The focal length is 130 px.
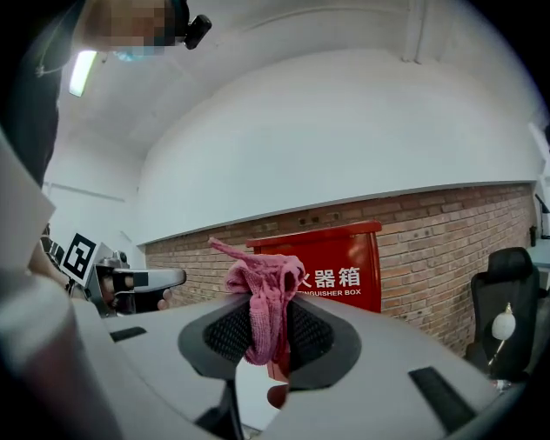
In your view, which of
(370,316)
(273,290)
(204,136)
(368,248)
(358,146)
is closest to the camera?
(370,316)

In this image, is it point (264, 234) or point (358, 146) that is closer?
point (358, 146)

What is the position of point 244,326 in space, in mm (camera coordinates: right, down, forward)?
(-22, 77, 78)

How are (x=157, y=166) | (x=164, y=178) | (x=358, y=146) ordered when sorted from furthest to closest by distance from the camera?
(x=157, y=166) → (x=164, y=178) → (x=358, y=146)

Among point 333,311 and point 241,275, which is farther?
point 241,275

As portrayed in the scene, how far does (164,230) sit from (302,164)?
1.359m

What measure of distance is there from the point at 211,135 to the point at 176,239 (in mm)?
1095

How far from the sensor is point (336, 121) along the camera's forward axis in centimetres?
65.9

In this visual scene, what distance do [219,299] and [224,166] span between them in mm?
976

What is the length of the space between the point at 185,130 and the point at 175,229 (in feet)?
3.983

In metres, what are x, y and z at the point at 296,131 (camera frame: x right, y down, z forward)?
(0.132, -0.548, 0.735)

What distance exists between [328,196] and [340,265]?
1.358 ft

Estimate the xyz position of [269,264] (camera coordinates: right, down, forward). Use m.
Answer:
(-0.004, 0.033, 0.095)

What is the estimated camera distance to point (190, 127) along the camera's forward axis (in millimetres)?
1233

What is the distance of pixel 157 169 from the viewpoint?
4.507ft

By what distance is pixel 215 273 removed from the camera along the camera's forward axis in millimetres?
938

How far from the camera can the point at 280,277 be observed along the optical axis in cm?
9.0

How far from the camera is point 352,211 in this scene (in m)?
0.683

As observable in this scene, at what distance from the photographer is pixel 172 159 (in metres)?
1.231

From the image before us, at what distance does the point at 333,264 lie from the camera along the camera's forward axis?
0.286m

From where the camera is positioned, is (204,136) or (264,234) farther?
(204,136)

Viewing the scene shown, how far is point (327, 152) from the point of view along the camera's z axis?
650 mm

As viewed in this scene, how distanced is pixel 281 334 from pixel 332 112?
1.035 m
